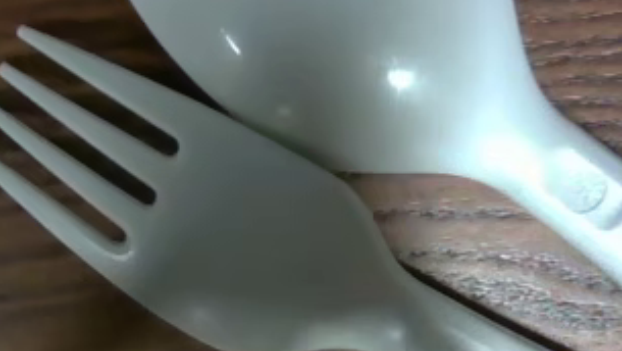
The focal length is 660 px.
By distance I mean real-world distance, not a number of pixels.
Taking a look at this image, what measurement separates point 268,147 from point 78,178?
0.082 ft

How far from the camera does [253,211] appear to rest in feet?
0.29

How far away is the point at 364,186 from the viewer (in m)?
0.09

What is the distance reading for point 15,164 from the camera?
0.268ft

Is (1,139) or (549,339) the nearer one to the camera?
(1,139)

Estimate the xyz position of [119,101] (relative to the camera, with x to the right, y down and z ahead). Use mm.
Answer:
(-24, -9, 82)

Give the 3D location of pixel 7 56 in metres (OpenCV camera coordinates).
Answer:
(-0.037, -0.015, 0.079)

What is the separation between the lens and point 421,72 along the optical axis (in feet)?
0.29

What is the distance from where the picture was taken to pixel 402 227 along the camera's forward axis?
9.3 cm

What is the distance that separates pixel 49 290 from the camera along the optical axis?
3.38 inches

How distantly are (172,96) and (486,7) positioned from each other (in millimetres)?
41

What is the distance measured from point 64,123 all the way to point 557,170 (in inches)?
2.58

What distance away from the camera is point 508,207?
3.74 inches

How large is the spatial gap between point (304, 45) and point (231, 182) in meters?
0.02

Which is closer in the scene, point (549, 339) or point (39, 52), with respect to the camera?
point (39, 52)

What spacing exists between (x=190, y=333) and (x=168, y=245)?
1.3cm

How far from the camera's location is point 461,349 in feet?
0.32

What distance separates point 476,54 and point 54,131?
0.05 meters

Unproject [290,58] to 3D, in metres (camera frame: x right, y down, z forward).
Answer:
(-0.003, -0.015, 0.085)

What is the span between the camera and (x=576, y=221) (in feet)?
0.32
